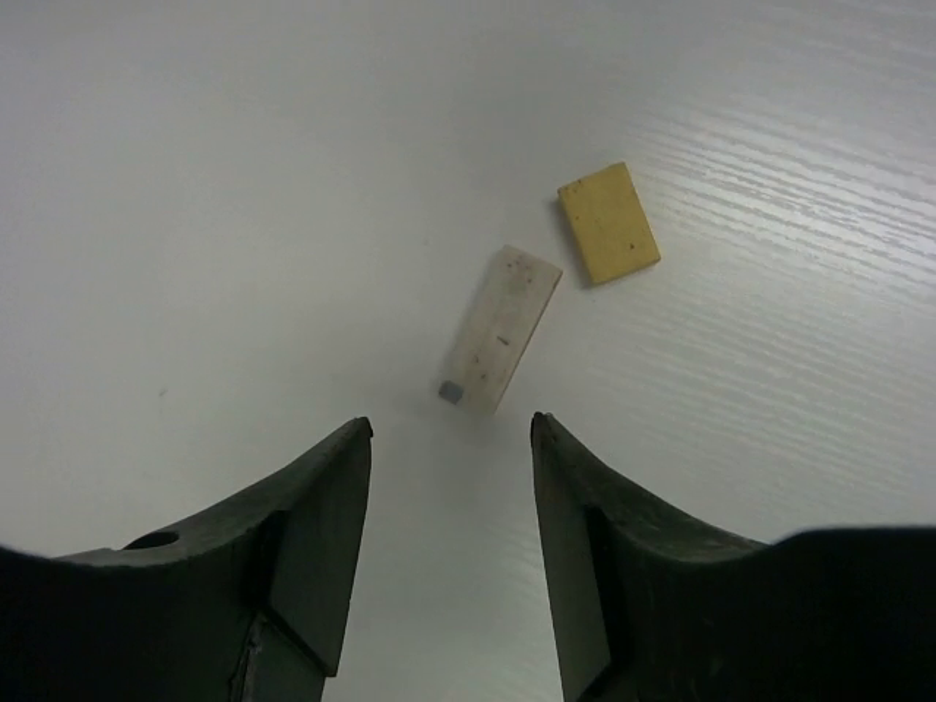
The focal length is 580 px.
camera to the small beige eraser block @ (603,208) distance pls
That's 17.6 cm.
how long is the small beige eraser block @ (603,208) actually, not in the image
Roughly 3.2 cm at its longest.
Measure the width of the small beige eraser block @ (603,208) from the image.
It measures about 2.1 cm.
